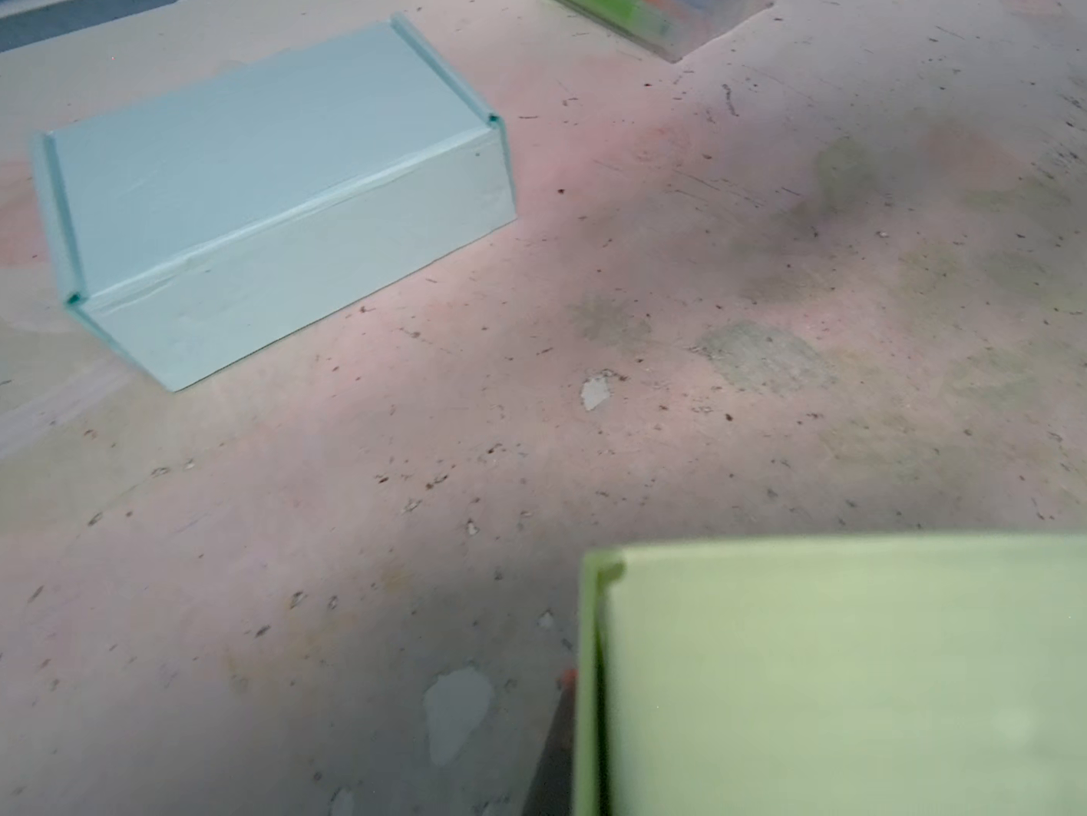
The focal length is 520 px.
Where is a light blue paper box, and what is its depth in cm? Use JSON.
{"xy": [256, 196], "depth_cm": 18.1}
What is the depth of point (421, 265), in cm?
22.0
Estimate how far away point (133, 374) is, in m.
0.197
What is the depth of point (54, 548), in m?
0.164
